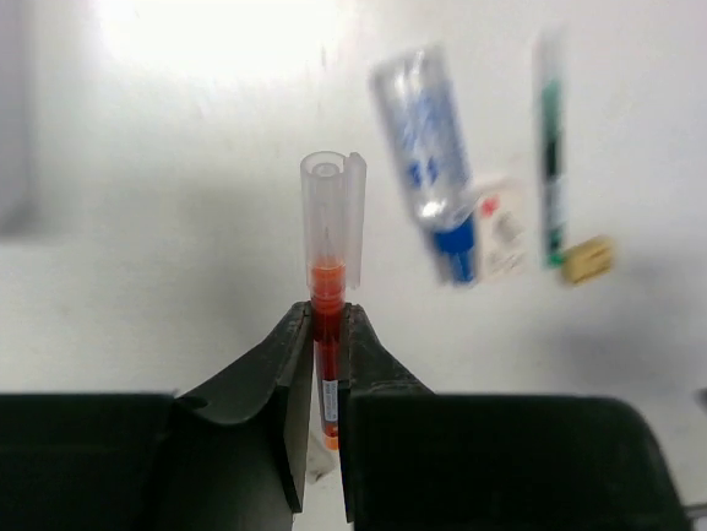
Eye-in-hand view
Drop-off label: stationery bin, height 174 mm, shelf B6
What is the distance between the camera and the point at (33, 243) (m)? Round it. -> I'd estimate 0.24 metres.
How far away does the point at (41, 266) sit from the point where this was shot (m)? Round it. -> The camera is 0.24 metres from the point at (41, 266).
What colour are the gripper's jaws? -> Black
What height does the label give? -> 174 mm
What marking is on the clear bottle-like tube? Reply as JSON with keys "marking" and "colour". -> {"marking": "printed lettering", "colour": "blue"}
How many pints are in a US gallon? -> There are 8 pints in a US gallon.
i need the depth for the red pen near (327, 247)
Answer in m. Round it. -> Roughly 0.15 metres from the viewpoint.
What's the depth to the tube near (427, 164) (m)? Round it. -> Roughly 0.27 metres.
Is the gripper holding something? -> Yes, the gripper is holding a red pen with a clear cap.
